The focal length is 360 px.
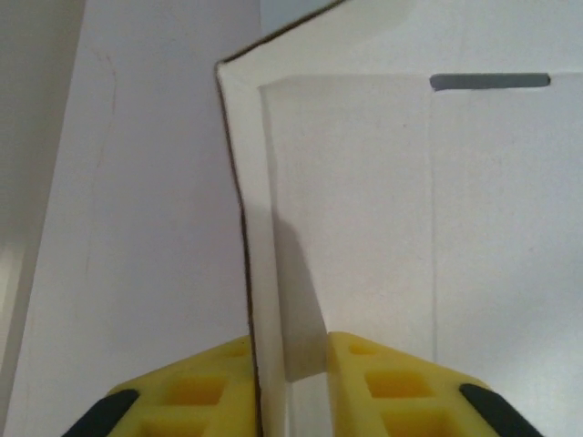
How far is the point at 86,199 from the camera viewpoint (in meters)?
0.305

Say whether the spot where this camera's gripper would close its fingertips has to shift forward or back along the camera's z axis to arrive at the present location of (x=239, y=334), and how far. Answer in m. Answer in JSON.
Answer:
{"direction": "forward", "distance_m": 0.135}

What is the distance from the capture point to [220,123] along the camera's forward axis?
9.94 inches

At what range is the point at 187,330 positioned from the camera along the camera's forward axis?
0.806 feet

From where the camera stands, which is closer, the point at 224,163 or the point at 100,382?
the point at 224,163

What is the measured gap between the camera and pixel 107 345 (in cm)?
27.6

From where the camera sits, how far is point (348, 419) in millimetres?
60

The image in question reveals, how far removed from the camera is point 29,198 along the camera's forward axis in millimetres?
334

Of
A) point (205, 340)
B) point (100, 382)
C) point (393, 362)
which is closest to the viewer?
point (393, 362)

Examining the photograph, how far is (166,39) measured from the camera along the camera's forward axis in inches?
11.22

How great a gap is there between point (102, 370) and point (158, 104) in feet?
0.696

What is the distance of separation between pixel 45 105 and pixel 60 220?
0.113 m

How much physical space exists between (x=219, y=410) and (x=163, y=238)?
220 mm

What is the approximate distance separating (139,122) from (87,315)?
162 millimetres

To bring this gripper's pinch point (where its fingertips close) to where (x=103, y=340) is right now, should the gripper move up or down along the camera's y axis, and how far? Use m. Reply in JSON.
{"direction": "down", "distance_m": 0.061}

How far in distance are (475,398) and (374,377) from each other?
1.8cm

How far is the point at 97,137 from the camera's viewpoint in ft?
1.009

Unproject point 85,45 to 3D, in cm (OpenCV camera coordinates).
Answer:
(-19.2, -16.0, 32.9)

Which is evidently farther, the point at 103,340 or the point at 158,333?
the point at 103,340

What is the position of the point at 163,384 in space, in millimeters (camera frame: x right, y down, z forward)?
(-24, 31, 66)

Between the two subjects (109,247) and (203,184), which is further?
(109,247)

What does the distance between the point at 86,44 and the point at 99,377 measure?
29.3 centimetres

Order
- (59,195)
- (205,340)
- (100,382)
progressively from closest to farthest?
(205,340) < (100,382) < (59,195)

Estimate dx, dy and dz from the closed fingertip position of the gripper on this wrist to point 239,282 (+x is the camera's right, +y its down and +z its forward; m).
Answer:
(-0.036, 0.007, 0.139)

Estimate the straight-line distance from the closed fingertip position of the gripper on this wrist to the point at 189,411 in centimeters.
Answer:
3.9

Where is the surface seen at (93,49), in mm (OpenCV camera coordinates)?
(-181, -154, 323)

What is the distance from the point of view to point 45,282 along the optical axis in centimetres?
31.7
